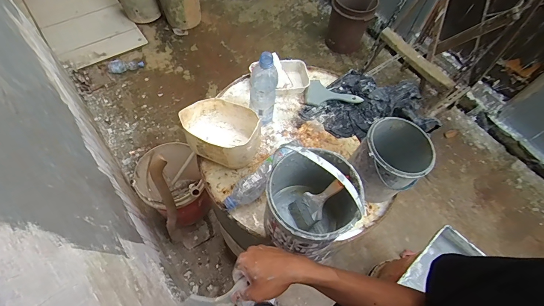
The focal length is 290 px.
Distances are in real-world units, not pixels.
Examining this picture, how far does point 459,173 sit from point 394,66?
1.08 metres

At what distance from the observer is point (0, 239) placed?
1.211 feet

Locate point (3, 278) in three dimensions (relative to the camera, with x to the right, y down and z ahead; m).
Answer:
(-0.305, 0.143, 0.333)

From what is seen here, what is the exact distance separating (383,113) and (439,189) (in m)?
1.29

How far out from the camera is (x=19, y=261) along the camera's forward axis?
0.38m

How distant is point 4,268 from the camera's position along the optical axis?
344mm

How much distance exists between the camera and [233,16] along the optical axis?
2617 mm

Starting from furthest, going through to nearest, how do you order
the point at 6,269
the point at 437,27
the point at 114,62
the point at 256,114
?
the point at 114,62, the point at 437,27, the point at 256,114, the point at 6,269

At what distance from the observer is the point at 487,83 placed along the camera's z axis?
2209 millimetres

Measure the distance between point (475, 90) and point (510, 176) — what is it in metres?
0.70

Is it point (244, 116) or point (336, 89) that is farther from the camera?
point (336, 89)

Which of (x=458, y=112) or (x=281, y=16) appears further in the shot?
(x=281, y=16)

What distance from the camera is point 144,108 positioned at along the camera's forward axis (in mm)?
2030

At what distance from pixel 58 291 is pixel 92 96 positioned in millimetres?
1978

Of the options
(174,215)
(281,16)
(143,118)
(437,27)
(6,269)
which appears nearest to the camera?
(6,269)

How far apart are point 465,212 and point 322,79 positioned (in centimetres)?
151.2

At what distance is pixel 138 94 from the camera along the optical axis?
208.7 cm

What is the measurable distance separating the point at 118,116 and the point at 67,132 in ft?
3.37

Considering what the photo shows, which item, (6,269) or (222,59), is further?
(222,59)

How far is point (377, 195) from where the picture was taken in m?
0.73

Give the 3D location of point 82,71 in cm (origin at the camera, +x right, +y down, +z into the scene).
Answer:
(-139.1, -59.9, 216.1)

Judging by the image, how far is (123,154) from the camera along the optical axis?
1839 millimetres

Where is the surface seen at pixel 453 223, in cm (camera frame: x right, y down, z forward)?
(112.8, 44.0, 182.7)
